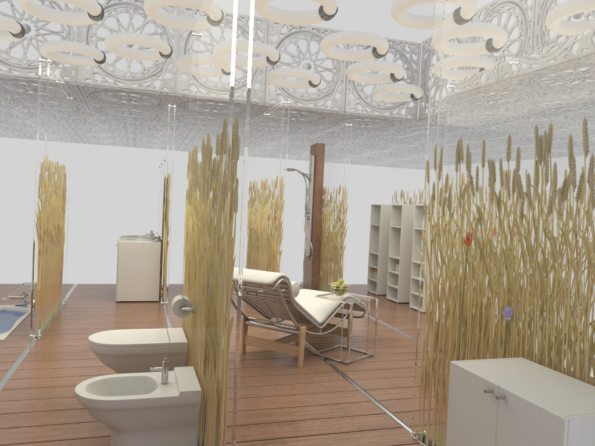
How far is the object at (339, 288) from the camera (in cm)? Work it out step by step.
Edges: (330, 288), (348, 288)
Physical size ≈ 16.0 cm
Apparent size = 348 − 330 = 18 px
Focal length ≈ 520 px
Depth = focal length × physical size ÷ apparent size = 520 × 16.0 ÷ 18 = 462.2 cm
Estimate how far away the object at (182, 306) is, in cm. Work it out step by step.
Edges: (175, 296), (187, 316)
Physical size ≈ 14.1 cm
Apparent size = √((187 − 175)² + (316 − 296)²) = 23 px
Depth = focal length × physical size ÷ apparent size = 520 × 14.1 ÷ 23 = 318.8 cm
